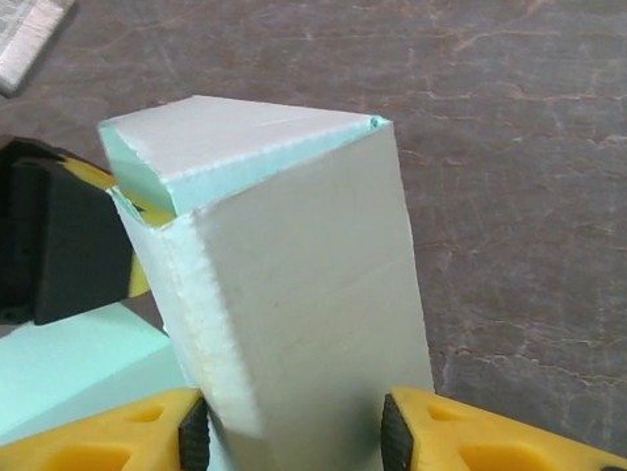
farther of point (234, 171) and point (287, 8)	Point (287, 8).
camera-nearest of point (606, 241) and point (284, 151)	Point (284, 151).
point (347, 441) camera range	0.10 meters.
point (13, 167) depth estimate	0.18 meters.
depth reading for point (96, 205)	0.19 meters.
